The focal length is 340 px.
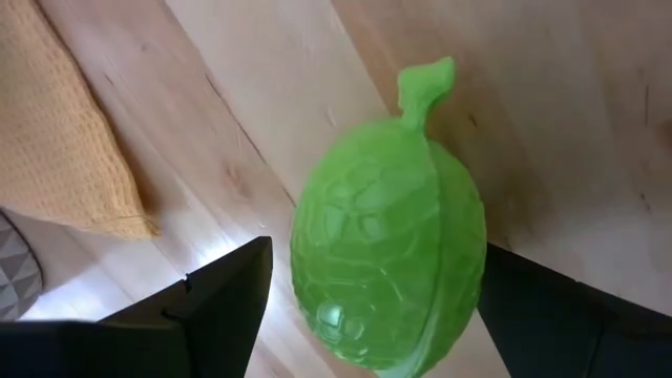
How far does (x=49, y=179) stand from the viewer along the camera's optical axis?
14.0 centimetres

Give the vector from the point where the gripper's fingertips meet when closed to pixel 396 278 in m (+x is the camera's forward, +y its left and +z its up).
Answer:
(-0.040, -0.002, 0.001)

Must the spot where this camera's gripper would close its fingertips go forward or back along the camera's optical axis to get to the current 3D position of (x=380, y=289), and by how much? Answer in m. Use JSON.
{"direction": "back", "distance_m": 0.038}

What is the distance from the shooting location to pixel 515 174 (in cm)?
9.6

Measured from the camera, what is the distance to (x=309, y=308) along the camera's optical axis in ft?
0.266

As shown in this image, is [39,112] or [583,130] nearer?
[583,130]

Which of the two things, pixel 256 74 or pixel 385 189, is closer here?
pixel 385 189

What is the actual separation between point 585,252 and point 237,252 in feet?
0.334

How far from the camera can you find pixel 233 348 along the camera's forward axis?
7.8 cm

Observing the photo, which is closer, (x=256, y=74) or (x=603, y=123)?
(x=603, y=123)

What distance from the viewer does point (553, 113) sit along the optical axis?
0.283ft

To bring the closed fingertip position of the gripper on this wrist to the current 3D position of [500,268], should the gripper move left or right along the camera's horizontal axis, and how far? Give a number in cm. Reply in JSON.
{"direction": "right", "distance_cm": 3.1}

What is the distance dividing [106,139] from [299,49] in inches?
3.43

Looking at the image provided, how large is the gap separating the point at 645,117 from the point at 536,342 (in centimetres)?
6.0

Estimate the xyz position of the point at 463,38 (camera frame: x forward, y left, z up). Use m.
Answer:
(0.084, -0.031, 0.038)

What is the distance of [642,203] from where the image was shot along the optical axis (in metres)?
0.090

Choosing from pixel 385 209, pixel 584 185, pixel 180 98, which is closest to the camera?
pixel 385 209

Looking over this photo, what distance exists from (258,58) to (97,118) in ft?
0.237

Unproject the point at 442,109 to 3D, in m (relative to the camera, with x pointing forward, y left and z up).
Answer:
(0.093, -0.029, 0.022)

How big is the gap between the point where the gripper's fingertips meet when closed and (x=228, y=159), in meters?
0.060

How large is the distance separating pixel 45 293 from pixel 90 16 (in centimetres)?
19.4

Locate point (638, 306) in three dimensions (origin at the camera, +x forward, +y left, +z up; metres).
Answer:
(0.063, -0.056, -0.022)

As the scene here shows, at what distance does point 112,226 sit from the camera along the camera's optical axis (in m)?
0.149

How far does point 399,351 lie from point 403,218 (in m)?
0.031

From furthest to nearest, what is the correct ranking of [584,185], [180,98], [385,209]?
1. [180,98]
2. [584,185]
3. [385,209]

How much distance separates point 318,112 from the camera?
0.104m

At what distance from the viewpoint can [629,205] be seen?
91 millimetres
